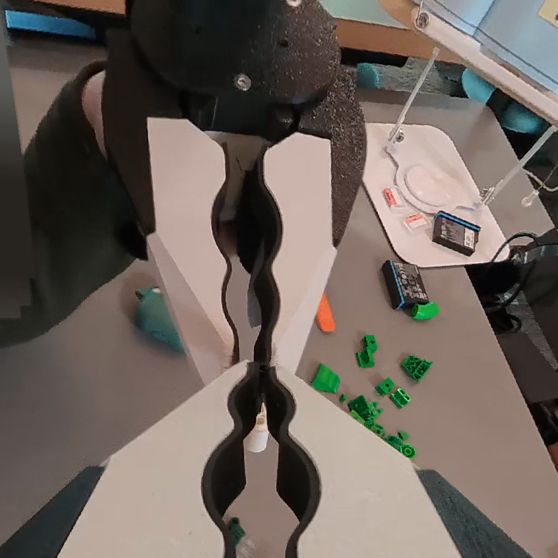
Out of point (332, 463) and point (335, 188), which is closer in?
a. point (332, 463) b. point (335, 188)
a. point (332, 463)
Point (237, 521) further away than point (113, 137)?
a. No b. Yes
b. Yes
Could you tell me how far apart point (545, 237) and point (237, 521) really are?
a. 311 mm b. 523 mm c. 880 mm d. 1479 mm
b. 523 mm
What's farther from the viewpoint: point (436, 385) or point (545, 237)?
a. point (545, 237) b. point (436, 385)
a. point (545, 237)
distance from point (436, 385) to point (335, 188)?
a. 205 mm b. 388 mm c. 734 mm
b. 388 mm
